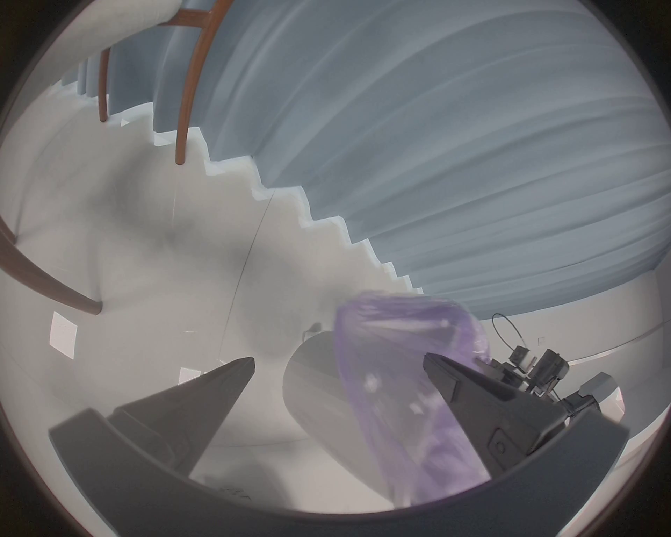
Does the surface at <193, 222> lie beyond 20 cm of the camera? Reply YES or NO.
YES
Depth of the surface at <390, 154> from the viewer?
38.2 cm
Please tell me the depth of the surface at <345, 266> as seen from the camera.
73.4 cm
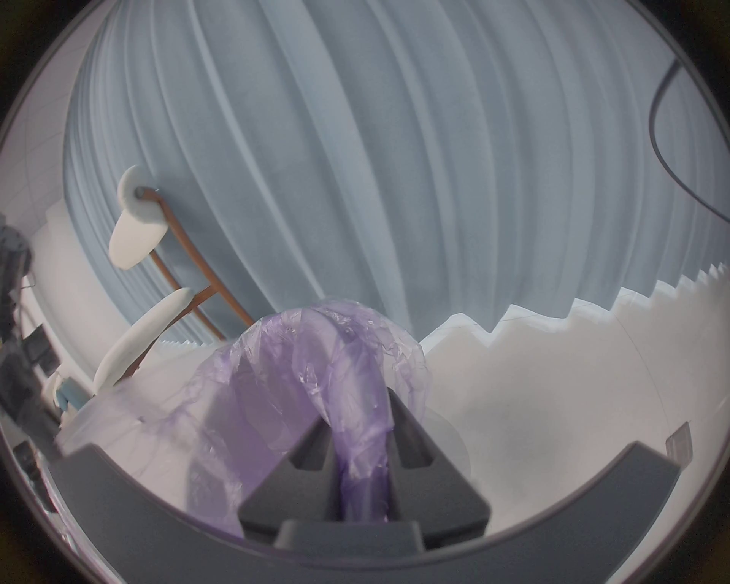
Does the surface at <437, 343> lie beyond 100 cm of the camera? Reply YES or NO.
NO
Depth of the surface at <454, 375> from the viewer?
43.2 cm
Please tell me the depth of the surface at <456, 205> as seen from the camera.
35.8 cm
